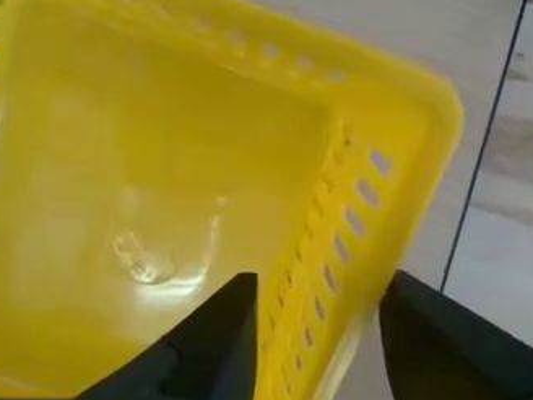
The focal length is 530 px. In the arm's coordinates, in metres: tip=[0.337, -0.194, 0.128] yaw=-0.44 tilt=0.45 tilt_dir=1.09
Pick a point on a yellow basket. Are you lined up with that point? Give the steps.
Yellow basket: pixel (101, 218)
Going straight down, the gripper lands at: (288, 269)
Error right in the picture ≈ -0.071 m
Error up in the picture ≈ 0.020 m
Picture right, in the arm's axes = (cos(yaw), sin(yaw)) = (cos(-0.44), sin(-0.44)) = (0.905, -0.426)
Picture up, in the arm's axes = (-sin(yaw), cos(yaw)) = (0.426, 0.905)
Move = error right × picture right + error up × picture up = -0.071 × (0.905, -0.426) + 0.020 × (0.426, 0.905) = (-0.056, 0.048) m
New position = tip + move = (0.337, -0.194) + (-0.056, 0.048) = (0.281, -0.146) m
Length of the move = √((-0.056)² + 0.048²) = 0.074 m
Lined up (within 0.02 m)? 0.074 ≥ 0.02, so no
